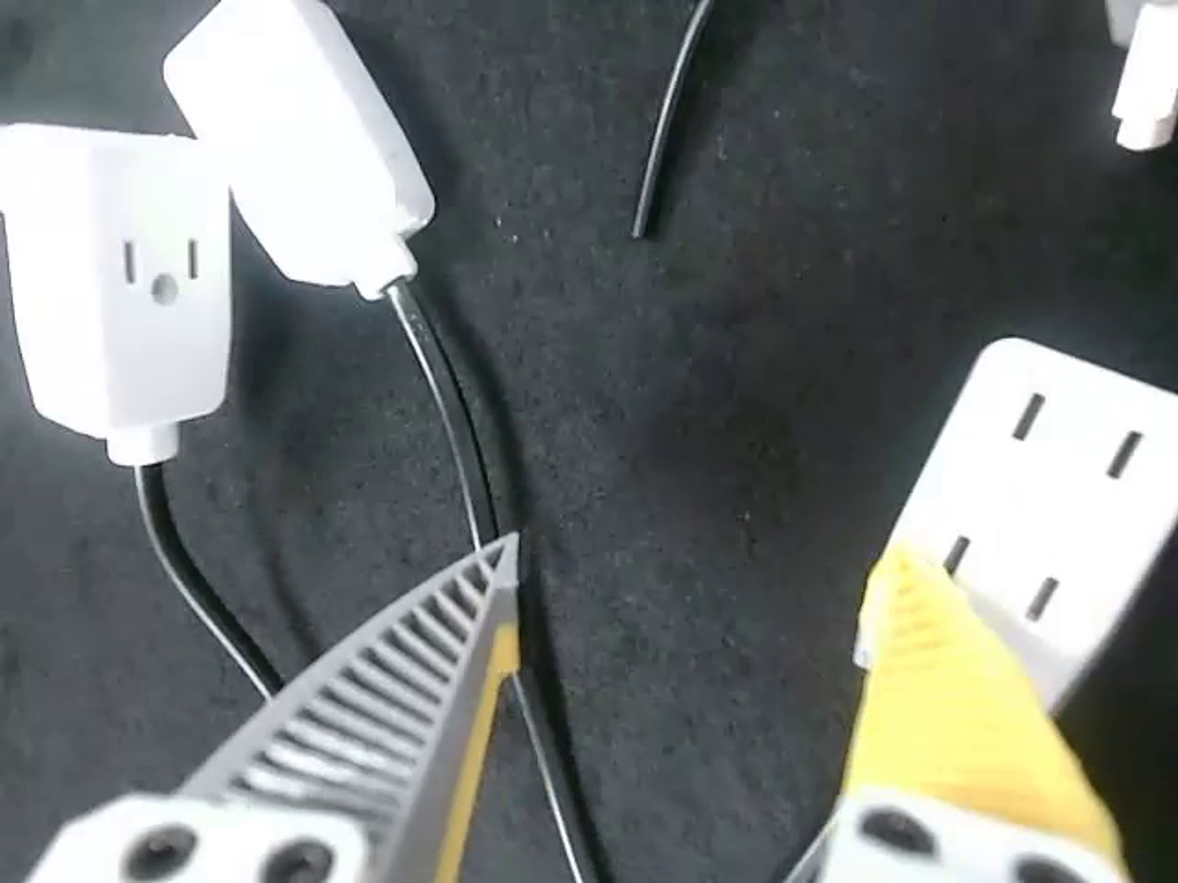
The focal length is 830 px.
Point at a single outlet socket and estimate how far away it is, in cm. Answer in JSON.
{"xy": [120, 276], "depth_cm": 15.7}
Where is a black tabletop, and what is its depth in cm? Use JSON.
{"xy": [773, 276], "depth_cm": 14.0}
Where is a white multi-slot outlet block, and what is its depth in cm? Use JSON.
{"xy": [1068, 479], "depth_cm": 12.1}
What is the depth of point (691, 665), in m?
0.153
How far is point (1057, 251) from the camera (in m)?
0.128
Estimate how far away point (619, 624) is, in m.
0.156
